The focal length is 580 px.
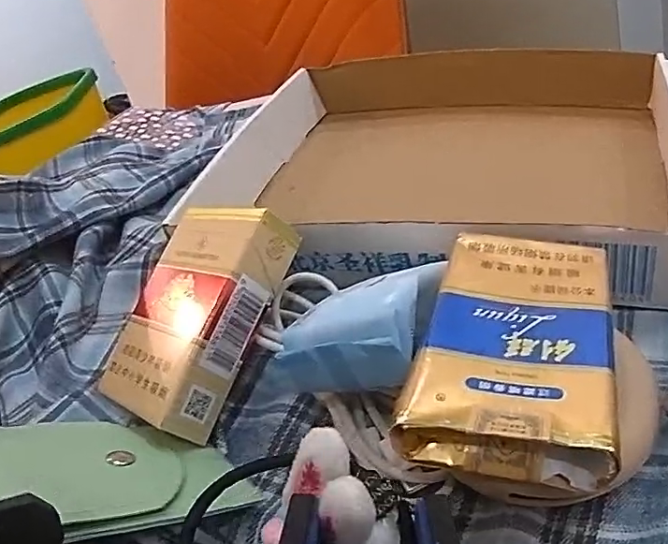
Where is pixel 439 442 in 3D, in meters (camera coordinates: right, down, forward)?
(0.027, 0.043, 0.141)

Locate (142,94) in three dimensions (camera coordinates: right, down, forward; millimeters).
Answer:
(-648, -620, 1824)

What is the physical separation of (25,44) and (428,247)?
3277 mm

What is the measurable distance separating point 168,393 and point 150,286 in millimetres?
59

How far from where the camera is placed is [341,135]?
1.240 ft

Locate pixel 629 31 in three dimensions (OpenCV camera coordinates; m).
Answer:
(0.810, -0.716, 1.377)

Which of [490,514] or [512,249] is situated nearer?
[490,514]

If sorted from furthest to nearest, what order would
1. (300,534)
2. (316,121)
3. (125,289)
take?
(316,121), (125,289), (300,534)

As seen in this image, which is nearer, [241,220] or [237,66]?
[241,220]

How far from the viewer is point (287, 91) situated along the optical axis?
37.3 centimetres

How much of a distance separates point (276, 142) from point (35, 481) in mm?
262

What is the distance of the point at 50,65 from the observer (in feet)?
9.327

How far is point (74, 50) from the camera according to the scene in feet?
9.658

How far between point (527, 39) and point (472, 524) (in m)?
1.053

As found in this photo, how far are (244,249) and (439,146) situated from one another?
17.3 cm

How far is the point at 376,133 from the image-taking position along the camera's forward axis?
36.7 centimetres

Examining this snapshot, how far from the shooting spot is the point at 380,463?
171 mm

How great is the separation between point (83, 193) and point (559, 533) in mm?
370

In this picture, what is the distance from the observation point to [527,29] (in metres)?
0.990

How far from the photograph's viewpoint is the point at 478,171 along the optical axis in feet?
0.995

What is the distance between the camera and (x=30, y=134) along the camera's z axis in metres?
0.454

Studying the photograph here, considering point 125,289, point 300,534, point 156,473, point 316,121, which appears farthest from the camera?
point 316,121
